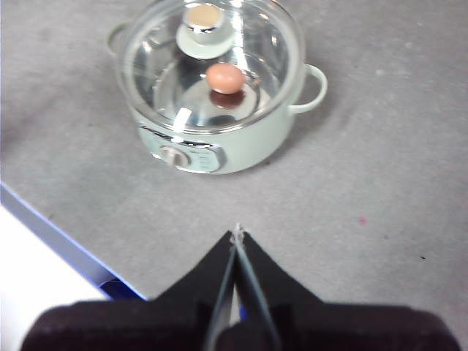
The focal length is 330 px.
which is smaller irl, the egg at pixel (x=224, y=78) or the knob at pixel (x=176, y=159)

the knob

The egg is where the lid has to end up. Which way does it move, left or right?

right

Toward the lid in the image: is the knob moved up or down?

up

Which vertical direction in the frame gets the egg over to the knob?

down

